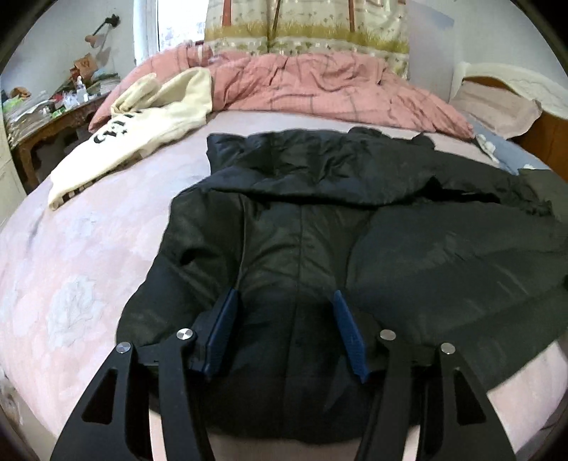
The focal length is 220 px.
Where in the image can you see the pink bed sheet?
(82, 255)

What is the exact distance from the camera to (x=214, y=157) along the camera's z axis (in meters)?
0.230

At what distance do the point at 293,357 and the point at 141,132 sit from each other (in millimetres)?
467

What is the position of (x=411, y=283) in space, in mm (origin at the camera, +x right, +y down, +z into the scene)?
(74, 27, 106)

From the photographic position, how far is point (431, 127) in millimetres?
487

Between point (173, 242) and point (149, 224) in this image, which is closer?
point (173, 242)

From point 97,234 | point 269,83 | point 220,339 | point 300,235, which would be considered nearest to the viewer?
point 220,339

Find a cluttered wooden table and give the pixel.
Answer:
(46, 117)

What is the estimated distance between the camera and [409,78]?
92.7 cm

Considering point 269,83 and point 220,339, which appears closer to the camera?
point 220,339

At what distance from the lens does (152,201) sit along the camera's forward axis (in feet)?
0.747

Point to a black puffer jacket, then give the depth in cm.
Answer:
(355, 220), 14.6 cm

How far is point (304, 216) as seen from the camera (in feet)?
0.467

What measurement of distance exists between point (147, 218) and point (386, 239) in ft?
0.747

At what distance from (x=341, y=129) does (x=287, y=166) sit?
1.034 feet

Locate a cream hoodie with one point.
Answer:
(141,124)

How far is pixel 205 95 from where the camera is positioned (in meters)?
0.484

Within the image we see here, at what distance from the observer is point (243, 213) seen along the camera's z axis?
0.464ft

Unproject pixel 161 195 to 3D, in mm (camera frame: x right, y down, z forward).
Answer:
(-149, -51, 237)

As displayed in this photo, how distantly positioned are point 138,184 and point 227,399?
1.001 ft

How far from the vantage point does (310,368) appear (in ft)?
0.270

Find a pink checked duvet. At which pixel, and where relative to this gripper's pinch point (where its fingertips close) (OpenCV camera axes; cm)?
(319, 84), offset (12.3, -52.9, 44.6)
